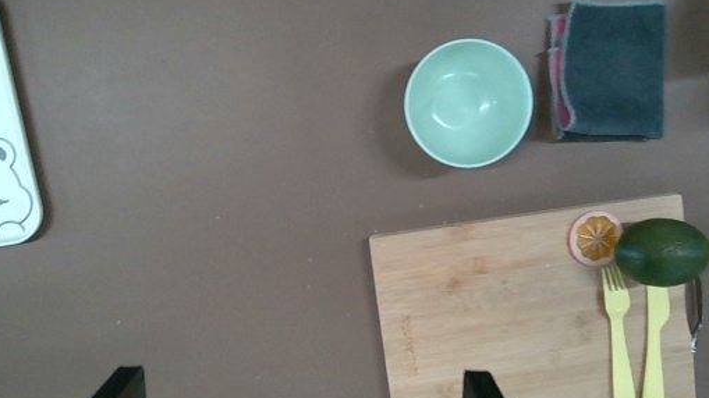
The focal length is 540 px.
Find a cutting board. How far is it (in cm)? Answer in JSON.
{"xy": [528, 317], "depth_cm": 56.7}
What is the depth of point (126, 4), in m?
0.541
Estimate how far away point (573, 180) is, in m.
0.565
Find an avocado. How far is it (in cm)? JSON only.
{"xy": [662, 251], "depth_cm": 50.1}
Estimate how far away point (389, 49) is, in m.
0.549
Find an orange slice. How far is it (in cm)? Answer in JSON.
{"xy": [594, 238], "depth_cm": 55.4}
